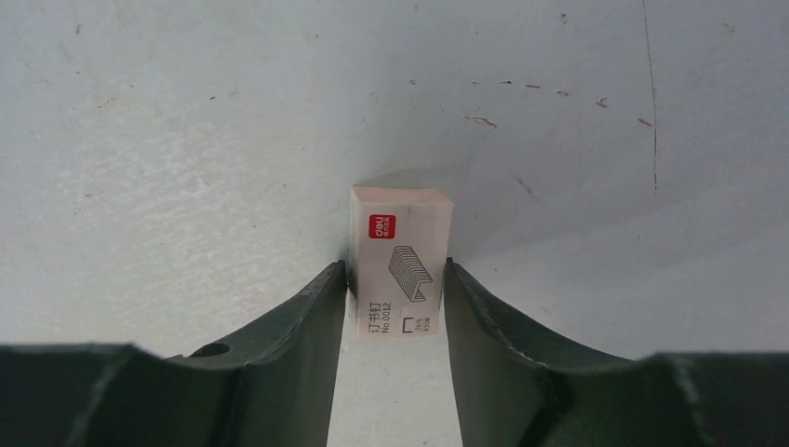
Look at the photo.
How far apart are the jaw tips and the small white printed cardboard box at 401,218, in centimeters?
3.1
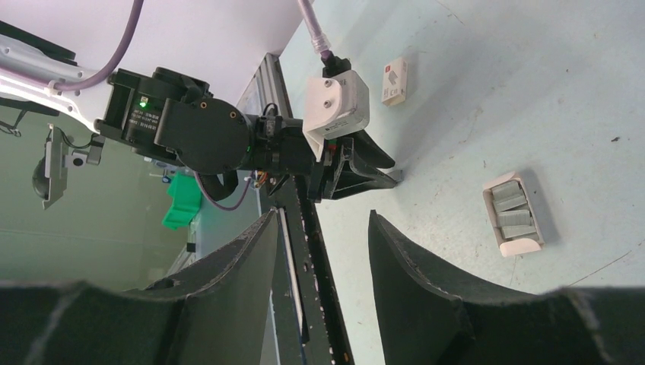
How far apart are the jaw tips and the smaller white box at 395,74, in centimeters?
31.5
